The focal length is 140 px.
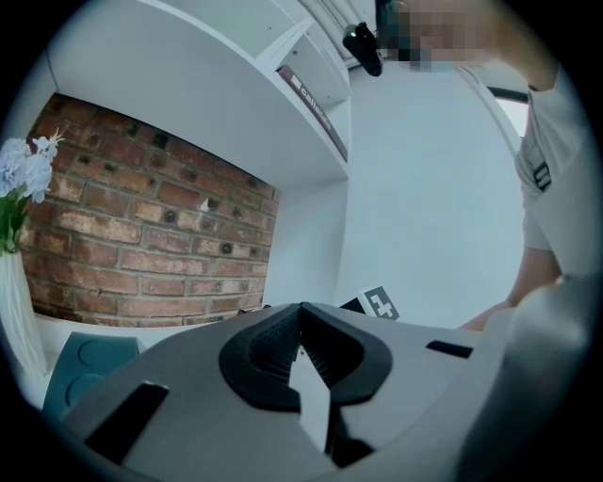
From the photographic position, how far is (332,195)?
35.9 centimetres

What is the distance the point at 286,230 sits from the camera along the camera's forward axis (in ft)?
1.42

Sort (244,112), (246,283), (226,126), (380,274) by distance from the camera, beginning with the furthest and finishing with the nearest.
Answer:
(246,283), (380,274), (226,126), (244,112)

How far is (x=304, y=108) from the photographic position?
0.18 m

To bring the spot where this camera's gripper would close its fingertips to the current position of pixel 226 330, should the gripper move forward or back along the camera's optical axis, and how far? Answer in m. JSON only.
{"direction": "back", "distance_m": 0.046}

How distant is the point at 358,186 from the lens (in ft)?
1.11

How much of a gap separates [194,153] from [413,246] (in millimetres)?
597

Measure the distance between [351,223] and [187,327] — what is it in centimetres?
47.5

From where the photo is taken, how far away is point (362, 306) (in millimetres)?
146

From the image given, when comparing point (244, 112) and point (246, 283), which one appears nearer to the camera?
point (244, 112)

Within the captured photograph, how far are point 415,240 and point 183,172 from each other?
23.28 inches

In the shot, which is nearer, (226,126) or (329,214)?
(226,126)

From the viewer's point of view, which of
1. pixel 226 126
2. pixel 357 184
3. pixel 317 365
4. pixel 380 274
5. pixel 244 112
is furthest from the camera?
pixel 357 184

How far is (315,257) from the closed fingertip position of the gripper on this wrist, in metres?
0.25

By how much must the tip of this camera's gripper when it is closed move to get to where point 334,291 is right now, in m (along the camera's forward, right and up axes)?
(0.200, 0.075, -0.078)

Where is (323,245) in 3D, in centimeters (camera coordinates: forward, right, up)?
(34.9, 6.1, -2.6)

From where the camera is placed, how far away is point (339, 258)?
0.32 metres

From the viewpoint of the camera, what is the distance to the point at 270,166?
1.102ft

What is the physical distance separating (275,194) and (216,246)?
0.30m

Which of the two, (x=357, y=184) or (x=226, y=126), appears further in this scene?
(x=357, y=184)

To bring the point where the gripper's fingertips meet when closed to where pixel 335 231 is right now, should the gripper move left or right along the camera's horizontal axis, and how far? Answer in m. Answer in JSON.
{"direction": "right", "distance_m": 0.080}

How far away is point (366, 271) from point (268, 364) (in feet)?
0.98

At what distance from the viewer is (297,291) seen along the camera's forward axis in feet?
1.21

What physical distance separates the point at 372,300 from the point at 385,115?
22.02 inches

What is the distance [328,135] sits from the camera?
24.2 centimetres

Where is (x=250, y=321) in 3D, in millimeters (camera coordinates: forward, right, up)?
(76, -30, -53)

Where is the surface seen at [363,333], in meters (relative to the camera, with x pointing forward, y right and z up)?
(0.060, 0.033, -0.051)
